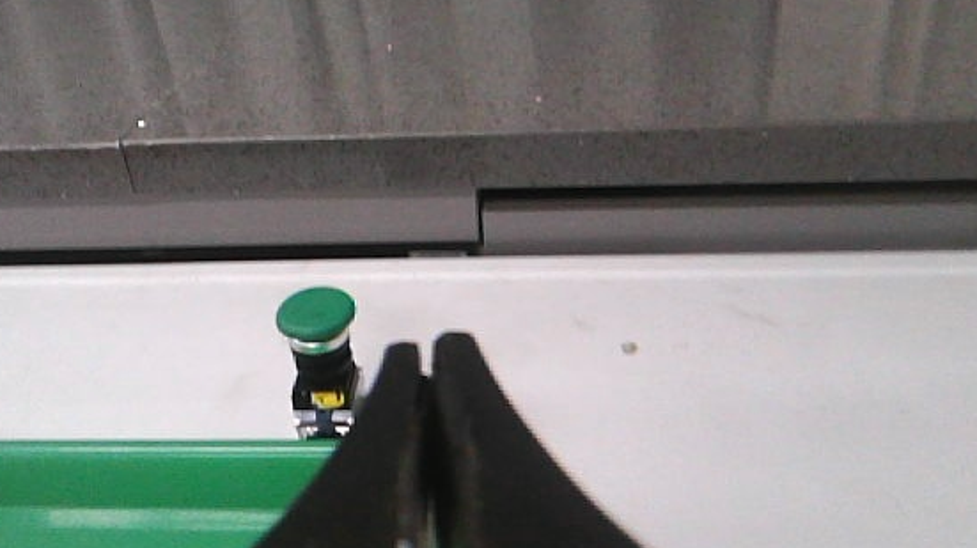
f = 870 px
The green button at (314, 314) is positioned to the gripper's left.
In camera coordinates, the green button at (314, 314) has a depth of 41.3 cm.
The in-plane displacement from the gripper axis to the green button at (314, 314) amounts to 5.6 cm left and 14.0 cm down.
